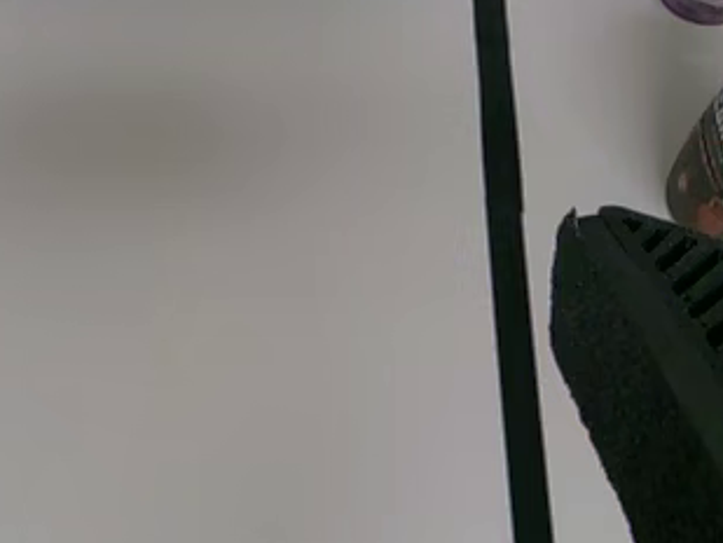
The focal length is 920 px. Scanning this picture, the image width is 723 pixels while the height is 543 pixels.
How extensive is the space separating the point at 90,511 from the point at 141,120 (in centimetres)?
19.6

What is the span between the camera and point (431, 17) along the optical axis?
1.670 ft

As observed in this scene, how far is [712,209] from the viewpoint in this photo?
1.440 feet

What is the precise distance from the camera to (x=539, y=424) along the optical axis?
0.440 m

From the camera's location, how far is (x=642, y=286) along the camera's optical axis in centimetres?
9.7

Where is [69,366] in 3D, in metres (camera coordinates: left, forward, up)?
(0.137, 0.430, -0.044)

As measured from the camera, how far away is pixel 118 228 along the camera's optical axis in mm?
454

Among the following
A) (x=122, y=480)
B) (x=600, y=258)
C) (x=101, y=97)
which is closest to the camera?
(x=600, y=258)

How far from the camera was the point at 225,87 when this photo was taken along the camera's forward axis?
19.08 inches

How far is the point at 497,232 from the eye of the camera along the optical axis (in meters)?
0.470

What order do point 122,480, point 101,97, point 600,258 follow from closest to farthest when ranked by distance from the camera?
1. point 600,258
2. point 122,480
3. point 101,97

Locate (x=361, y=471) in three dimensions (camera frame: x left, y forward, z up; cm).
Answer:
(0.1, 42.6, -8.9)

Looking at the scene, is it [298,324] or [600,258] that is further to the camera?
[298,324]

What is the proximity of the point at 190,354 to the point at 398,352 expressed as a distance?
98 mm

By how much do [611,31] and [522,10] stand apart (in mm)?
51

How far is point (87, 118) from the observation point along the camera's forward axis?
47.3 cm

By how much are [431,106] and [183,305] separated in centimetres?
16.8

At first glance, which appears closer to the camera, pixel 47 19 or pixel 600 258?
pixel 600 258

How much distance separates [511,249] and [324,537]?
165 millimetres

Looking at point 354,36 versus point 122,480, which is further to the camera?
point 354,36

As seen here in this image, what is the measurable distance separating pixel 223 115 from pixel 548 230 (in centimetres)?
17.8

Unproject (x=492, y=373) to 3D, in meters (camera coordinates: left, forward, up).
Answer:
(-0.061, 0.446, -0.047)

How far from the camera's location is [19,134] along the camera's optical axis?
46.7cm
